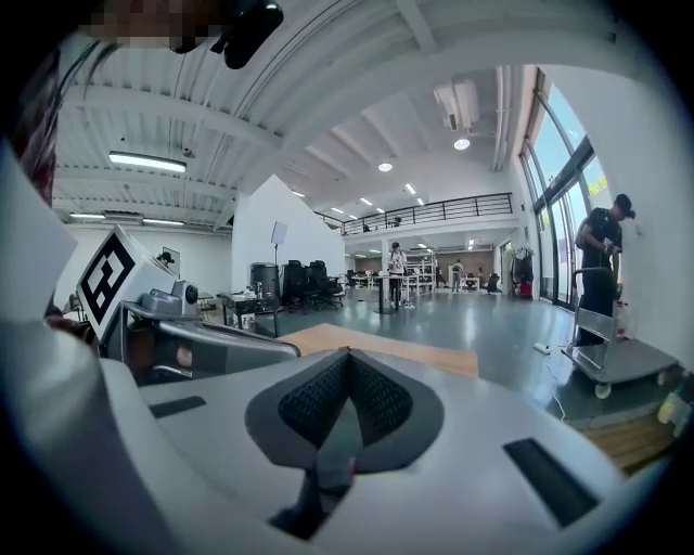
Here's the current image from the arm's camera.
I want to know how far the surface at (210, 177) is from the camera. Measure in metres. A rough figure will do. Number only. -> 2.20
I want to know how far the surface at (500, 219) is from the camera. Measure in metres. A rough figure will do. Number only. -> 4.28
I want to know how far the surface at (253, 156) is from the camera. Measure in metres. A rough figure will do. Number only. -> 1.98
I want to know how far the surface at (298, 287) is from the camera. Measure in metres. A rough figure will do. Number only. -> 3.68
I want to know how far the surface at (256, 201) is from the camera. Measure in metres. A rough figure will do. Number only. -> 3.07
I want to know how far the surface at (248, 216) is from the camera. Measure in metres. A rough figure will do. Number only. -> 2.96
